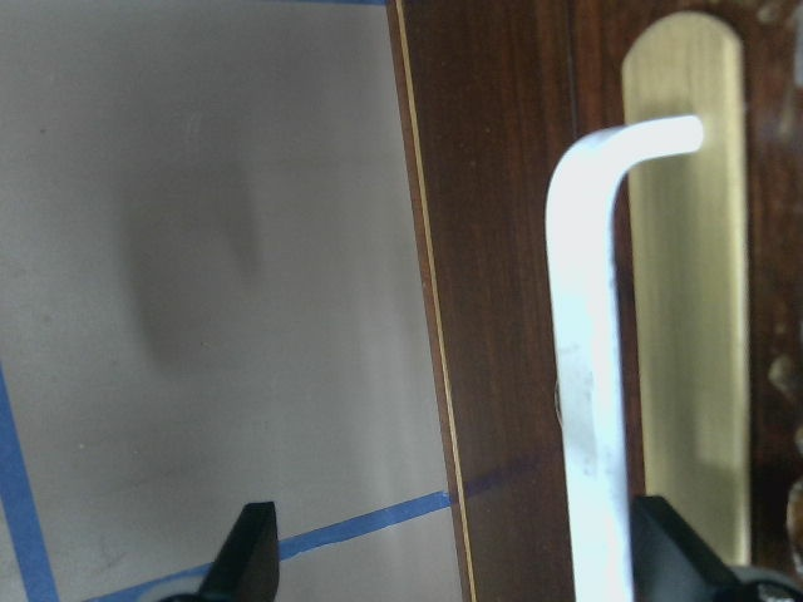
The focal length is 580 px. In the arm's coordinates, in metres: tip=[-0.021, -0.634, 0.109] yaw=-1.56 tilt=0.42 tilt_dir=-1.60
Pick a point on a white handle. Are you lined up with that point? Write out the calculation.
White handle: at (592, 168)
Where the gripper would land: (329, 401)
Error right in the picture ~ 0.012 m
Error up in the picture ~ 0.089 m
Picture right, in the arm's axes = (cos(yaw), sin(yaw)) = (cos(-1.56), sin(-1.56)) = (0.011, -1.000)
Picture up, in the arm's axes = (-sin(yaw), cos(yaw)) = (1.000, 0.011)
Move = error right * picture right + error up * picture up = 0.012 * (0.011, -1.000) + 0.089 * (1.000, 0.011) = (0.089, -0.011) m
Goal = tip + move = (-0.021, -0.634) + (0.089, -0.011) = (0.068, -0.645) m
Distance to move = sqrt(0.089**2 + (-0.011)**2) = 0.090 m
Lined up (within 0.02 m)? 0.090 >= 0.02, so no
